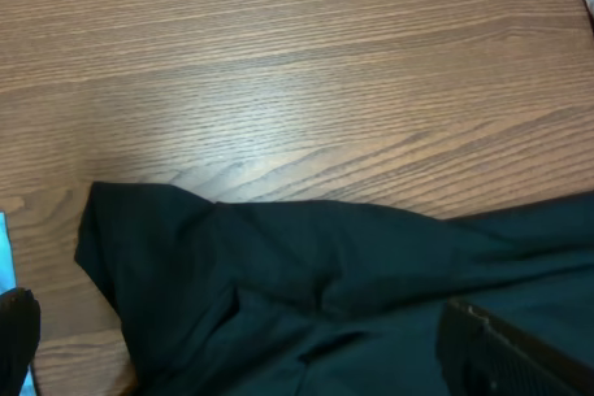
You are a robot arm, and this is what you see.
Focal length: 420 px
Prompt: After going 39 cm forward, am I still short of the black fabric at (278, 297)?
A. No B. Yes
Response: A

Prompt: Relative to my gripper, is the black fabric on the left or the right?
A. left B. right
Response: B

